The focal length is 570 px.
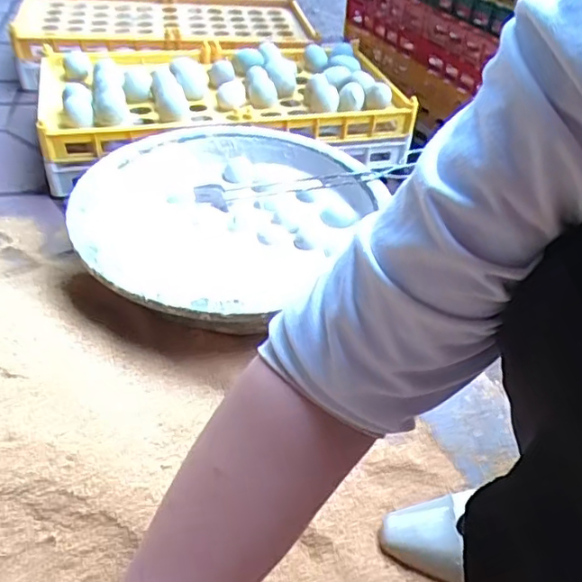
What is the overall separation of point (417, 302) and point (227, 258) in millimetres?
503

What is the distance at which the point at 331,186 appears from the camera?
0.789 meters

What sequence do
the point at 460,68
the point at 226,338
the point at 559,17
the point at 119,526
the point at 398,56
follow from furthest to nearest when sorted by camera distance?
the point at 398,56 → the point at 460,68 → the point at 226,338 → the point at 119,526 → the point at 559,17

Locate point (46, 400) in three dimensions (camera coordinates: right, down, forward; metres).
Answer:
(-0.208, 0.093, 0.488)

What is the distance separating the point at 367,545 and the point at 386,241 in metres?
0.336

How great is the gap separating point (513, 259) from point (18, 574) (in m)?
0.400

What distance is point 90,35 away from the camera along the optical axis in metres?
1.133

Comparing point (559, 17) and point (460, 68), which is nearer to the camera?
point (559, 17)

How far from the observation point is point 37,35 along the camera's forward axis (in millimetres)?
1076

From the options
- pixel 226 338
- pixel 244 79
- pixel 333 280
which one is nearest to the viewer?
pixel 333 280

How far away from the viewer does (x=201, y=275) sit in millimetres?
709

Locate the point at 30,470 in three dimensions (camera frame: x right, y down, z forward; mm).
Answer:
(-198, 136, 435)

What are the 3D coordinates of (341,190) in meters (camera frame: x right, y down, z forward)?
(0.070, -0.138, 0.786)

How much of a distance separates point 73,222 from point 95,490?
31.7 centimetres

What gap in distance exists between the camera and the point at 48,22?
1131 millimetres

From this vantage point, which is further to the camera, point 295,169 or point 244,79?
point 244,79

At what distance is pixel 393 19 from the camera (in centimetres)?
153.3

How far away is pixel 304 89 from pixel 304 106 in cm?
9.8

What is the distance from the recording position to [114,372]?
57.1 centimetres

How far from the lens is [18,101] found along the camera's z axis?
1.083 meters

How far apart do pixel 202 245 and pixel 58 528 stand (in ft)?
1.292

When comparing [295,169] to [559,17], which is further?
[295,169]

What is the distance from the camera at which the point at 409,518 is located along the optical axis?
19.99 inches
